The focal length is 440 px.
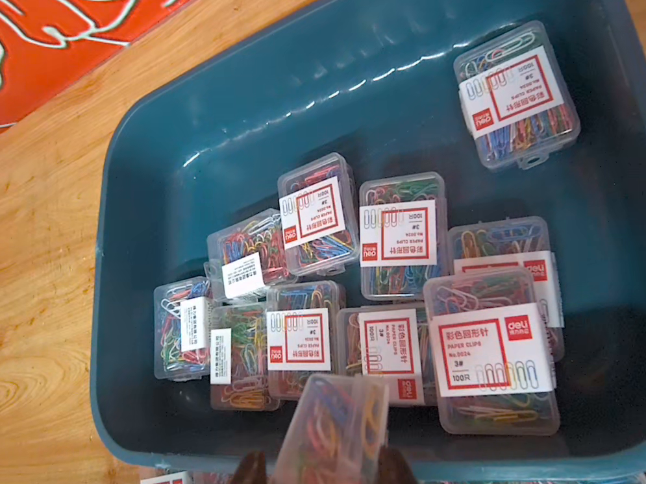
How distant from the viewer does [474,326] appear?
211 millimetres

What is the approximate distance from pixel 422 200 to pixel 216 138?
20.6 centimetres

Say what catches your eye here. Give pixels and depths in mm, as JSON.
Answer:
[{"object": "teal storage box", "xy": [387, 68], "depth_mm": 310}]

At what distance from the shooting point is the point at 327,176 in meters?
0.300

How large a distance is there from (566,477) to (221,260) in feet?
0.829

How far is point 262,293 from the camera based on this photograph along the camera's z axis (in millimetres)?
321

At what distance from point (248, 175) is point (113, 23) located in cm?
29.0

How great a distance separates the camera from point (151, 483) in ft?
1.114

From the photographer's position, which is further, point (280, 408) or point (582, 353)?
point (280, 408)

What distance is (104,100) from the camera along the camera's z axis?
0.515 metres

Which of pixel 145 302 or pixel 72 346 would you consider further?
pixel 72 346

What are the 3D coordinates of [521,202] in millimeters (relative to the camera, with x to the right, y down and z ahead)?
(117, -22, 256)

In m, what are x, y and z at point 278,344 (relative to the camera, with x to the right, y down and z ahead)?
(-0.030, 0.064, 0.297)

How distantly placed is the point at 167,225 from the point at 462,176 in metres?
0.253

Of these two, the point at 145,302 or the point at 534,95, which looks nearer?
the point at 534,95

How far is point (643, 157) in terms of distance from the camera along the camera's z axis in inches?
7.12

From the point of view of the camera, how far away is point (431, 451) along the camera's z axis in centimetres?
20.3

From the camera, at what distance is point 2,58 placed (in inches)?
21.03
